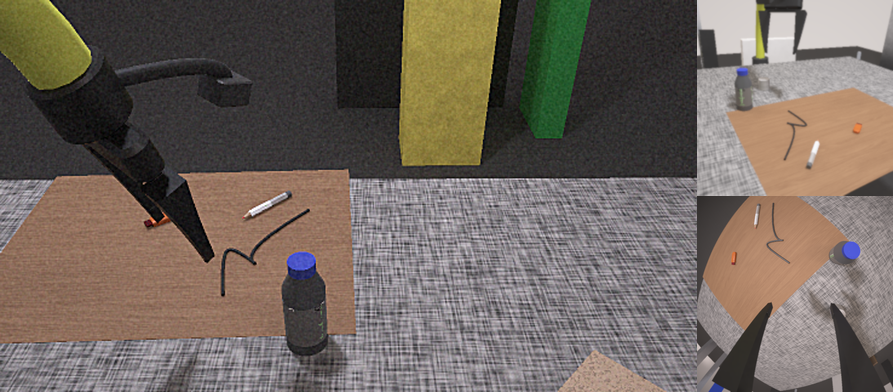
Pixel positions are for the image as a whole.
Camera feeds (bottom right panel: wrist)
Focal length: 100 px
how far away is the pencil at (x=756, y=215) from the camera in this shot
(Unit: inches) 9.8 in.
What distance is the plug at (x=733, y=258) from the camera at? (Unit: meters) 0.300 m.
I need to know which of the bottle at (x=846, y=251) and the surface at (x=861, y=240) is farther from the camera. The surface at (x=861, y=240).
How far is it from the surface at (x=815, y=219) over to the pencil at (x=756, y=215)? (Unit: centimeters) 18.2 cm.
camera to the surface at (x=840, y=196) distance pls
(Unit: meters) 0.196 m.
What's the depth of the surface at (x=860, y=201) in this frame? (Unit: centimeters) 18.5 cm.
